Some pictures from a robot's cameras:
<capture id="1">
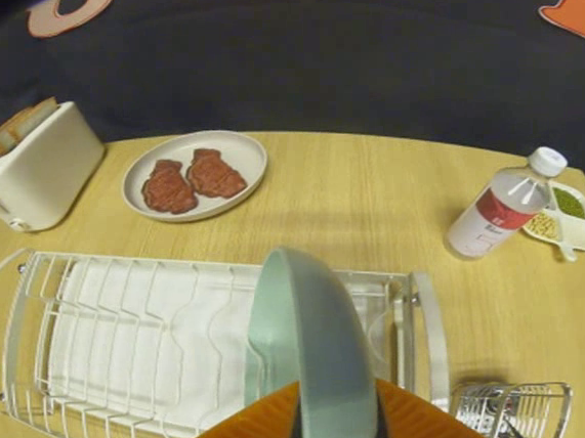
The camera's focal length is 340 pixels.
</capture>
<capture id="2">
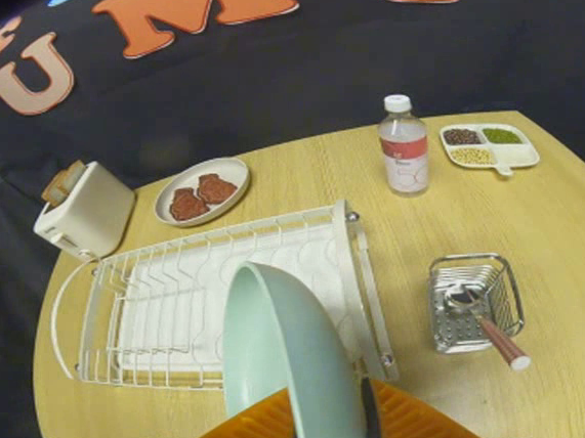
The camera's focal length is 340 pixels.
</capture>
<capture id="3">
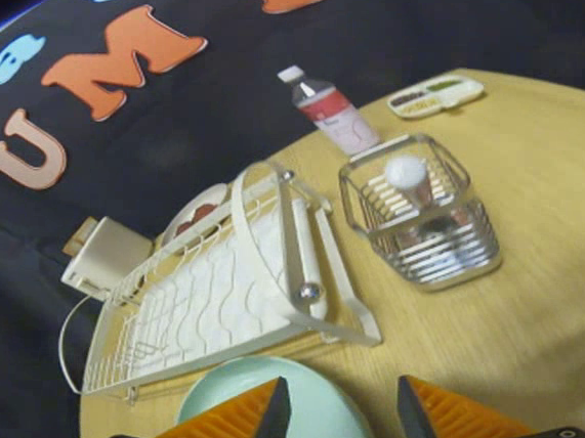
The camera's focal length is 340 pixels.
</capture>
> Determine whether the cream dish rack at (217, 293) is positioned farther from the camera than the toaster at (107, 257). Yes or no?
no
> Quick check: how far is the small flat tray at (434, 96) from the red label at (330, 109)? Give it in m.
around 0.168 m
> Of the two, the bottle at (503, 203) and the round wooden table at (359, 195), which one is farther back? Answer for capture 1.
the round wooden table
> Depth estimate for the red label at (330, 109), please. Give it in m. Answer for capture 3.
around 0.410 m
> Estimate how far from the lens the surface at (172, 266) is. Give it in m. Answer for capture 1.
around 0.348 m
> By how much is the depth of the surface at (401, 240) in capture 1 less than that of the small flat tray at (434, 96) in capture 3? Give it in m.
0.068 m
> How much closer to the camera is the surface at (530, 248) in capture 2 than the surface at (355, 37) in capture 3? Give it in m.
0.252 m
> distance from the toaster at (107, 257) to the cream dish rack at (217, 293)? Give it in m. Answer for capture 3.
around 0.373 m
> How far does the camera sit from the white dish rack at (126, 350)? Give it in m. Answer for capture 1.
around 0.293 m
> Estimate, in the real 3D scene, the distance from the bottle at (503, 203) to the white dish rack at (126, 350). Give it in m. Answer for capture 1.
around 0.401 m
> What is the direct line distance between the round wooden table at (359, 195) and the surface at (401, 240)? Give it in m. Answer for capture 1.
around 0.085 m
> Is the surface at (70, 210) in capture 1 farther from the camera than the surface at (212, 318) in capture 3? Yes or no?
yes
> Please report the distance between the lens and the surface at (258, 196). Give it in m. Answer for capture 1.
around 0.420 m
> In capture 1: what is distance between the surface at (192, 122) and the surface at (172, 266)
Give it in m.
around 0.339 m
